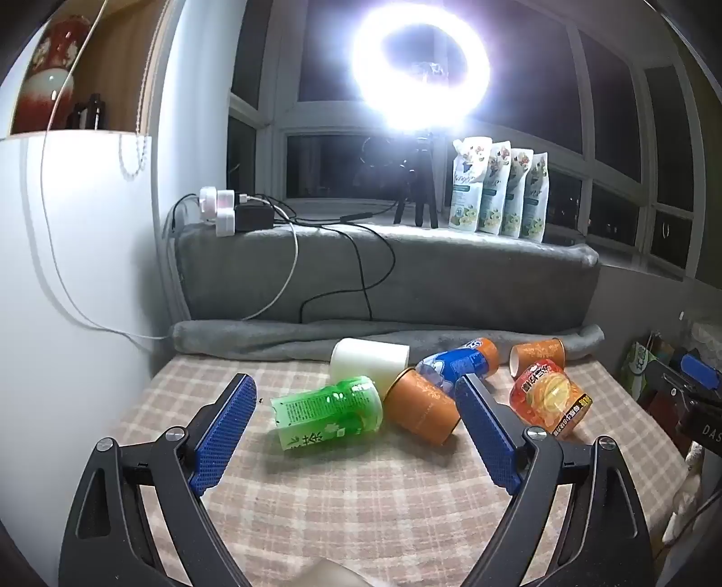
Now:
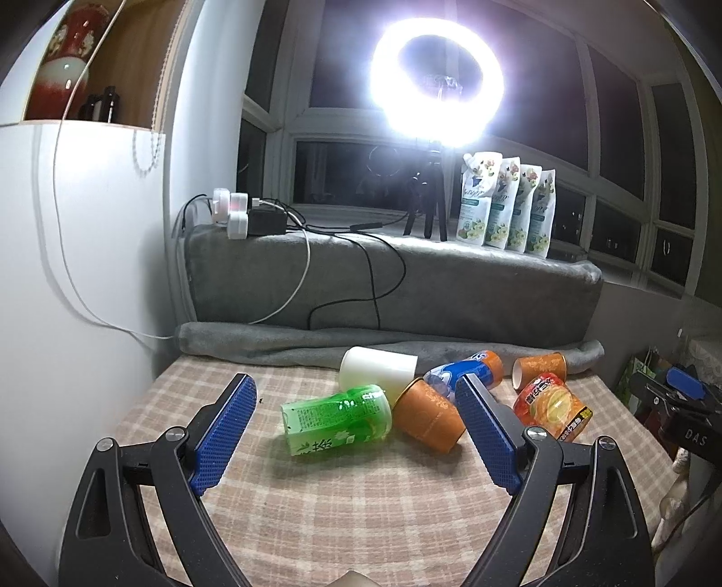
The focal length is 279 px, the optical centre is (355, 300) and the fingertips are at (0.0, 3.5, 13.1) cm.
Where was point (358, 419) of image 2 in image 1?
[348, 411]
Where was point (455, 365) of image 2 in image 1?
[449, 354]
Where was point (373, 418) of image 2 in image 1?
[363, 410]
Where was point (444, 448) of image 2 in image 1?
[438, 439]
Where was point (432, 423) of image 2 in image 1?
[424, 414]
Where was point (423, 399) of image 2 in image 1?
[415, 390]
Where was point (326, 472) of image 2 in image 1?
[318, 465]
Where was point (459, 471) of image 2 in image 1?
[454, 463]
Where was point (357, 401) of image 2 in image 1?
[346, 393]
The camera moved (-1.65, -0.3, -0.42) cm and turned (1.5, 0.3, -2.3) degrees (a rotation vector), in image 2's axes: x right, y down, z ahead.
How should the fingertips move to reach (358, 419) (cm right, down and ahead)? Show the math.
Match in image 1: (348, 411)
Lens distortion: too large to triangulate
Depth ≈ 26.9 cm
Right of the camera ≈ 0.3 cm
Down from the camera ≈ 12.2 cm
From the fingertips = (right, down, depth) - fingertips = (0.3, 12.2, 26.9) - (0.0, 3.5, 13.1) = (0.3, 8.7, 13.8) cm
If I closed now, would that point be between the fingertips? no
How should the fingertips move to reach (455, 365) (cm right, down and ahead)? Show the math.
Match in image 1: (449, 354)
Lens distortion: too large to triangulate
Depth ≈ 34.6 cm
Right of the camera ≈ 13.2 cm
Down from the camera ≈ 8.6 cm
From the fingertips = (right, down, depth) - fingertips = (13.2, 8.6, 34.6) - (0.0, 3.5, 13.1) = (13.2, 5.1, 21.5) cm
If I closed now, would that point be between the fingertips? no
